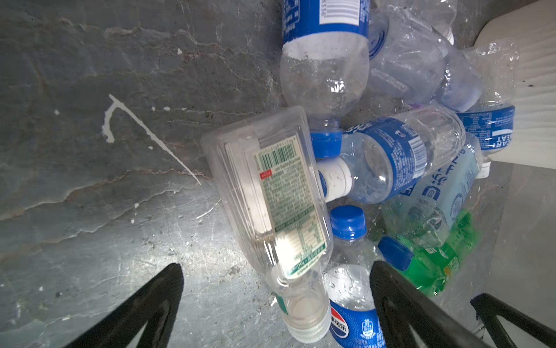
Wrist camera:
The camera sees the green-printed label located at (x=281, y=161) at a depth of 0.100 m.
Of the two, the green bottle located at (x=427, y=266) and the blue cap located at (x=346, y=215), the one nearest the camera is the blue cap.
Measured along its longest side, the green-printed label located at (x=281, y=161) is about 0.075 m.
